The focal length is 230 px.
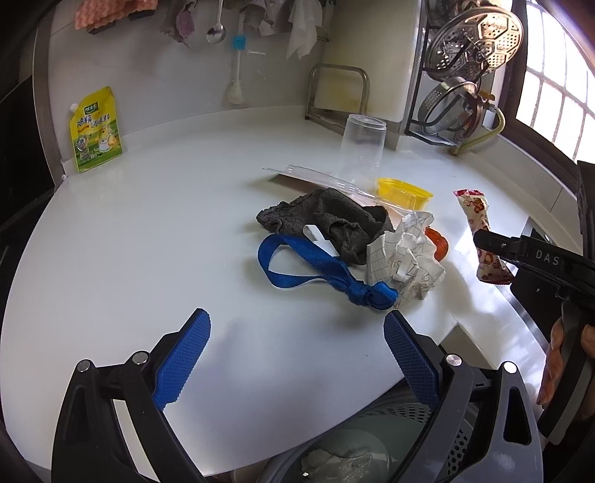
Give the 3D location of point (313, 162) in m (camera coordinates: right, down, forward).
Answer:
(0.026, -0.140, 0.348)

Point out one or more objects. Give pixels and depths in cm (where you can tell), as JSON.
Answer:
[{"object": "yellow lid", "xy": [405, 193], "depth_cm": 23.6}, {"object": "grey rag", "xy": [331, 219], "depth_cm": 19.7}, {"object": "blue knotted strap", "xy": [316, 271]}, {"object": "yellow seasoning pouch", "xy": [96, 130]}, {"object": "clear plastic cup", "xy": [360, 149]}, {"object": "orange peel", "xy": [437, 243]}]

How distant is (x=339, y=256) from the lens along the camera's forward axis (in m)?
0.184

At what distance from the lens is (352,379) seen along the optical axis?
12.7 cm

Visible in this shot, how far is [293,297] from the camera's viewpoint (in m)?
0.169

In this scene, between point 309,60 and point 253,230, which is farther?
point 309,60

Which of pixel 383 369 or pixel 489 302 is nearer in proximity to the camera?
pixel 383 369

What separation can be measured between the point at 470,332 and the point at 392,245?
0.116m

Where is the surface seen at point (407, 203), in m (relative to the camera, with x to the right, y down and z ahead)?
(0.128, -0.053, 0.241)

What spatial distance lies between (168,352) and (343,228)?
160mm

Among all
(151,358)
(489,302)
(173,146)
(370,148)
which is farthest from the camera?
(173,146)

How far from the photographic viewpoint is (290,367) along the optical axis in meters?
0.131

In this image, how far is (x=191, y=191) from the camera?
0.263 m

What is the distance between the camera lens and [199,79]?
37.8cm

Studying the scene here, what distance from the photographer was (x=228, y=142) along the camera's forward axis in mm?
395

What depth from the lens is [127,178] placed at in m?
0.292

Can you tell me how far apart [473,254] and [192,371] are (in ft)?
1.032

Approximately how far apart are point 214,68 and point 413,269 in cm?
55.9
